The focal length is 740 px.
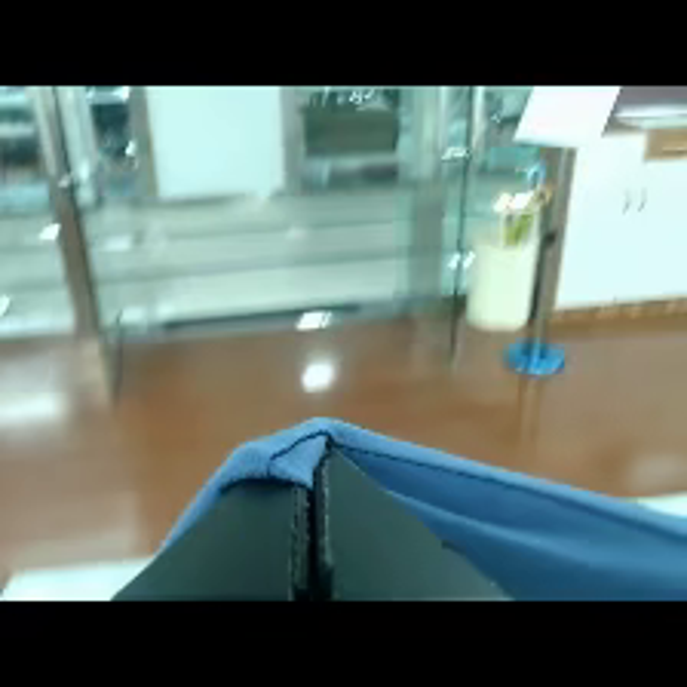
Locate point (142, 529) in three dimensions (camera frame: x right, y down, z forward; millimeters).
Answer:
(-250, 246, 1041)

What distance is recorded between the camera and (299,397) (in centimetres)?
132.5

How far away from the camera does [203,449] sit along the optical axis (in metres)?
1.199

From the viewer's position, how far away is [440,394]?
1319 mm

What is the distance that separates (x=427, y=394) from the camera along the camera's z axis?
4.330 ft

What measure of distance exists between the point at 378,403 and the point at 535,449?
0.913ft

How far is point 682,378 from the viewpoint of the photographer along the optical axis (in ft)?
4.411

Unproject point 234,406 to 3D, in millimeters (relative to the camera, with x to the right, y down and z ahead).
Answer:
(-150, 90, 1301)

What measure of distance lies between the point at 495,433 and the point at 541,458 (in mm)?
89

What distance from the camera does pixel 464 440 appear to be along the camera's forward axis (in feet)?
3.932

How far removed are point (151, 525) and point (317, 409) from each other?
0.367 m

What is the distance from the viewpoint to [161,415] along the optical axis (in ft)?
4.202

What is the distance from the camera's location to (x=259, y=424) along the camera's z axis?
125.2cm

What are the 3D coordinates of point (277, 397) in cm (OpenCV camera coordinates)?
(-7.6, 7.5, 132.6)

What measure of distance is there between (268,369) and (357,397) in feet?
0.636

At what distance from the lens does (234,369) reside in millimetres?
1411
